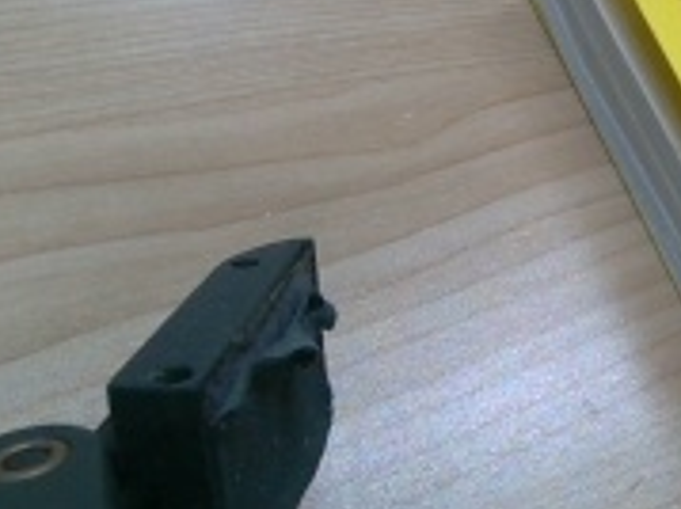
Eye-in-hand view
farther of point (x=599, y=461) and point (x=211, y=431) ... Point (x=599, y=461)
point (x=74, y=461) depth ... 7.2 cm
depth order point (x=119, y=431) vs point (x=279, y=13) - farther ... Point (x=279, y=13)
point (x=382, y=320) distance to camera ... 14.6 cm
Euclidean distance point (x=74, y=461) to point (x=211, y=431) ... 1.1 cm
